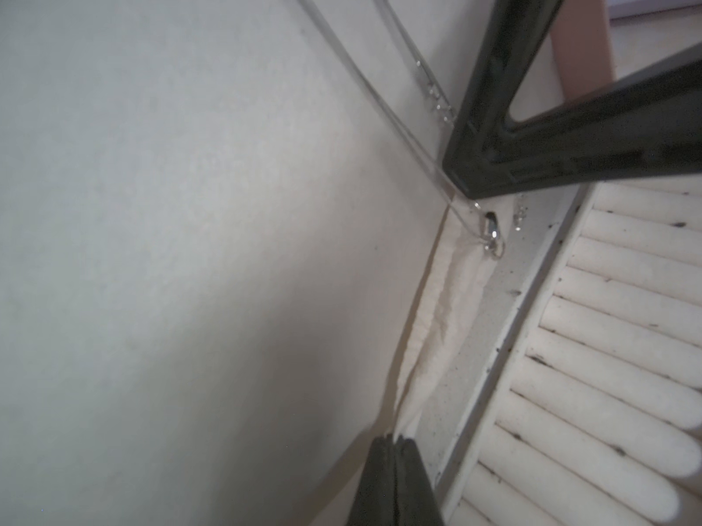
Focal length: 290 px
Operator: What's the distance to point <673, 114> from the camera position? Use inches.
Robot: roughly 1.8 inches
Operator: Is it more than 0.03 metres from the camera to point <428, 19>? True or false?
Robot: true
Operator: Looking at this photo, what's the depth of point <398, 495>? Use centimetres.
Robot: roughly 6.6 centimetres
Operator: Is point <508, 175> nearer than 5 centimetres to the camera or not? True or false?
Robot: false
